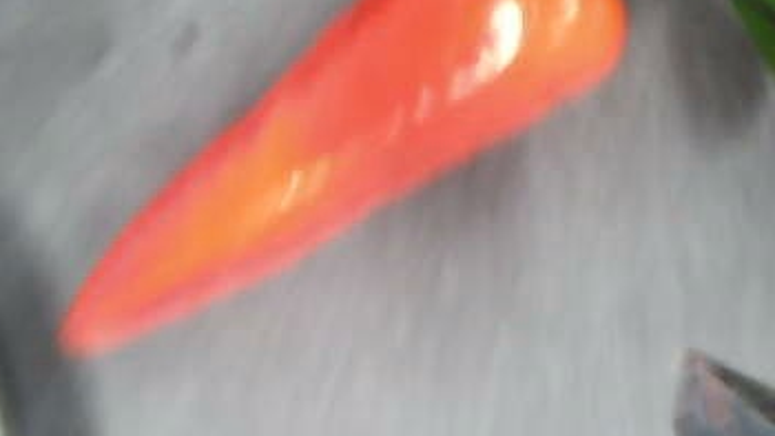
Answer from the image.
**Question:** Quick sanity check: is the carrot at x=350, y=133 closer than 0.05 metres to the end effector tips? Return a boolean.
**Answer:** False

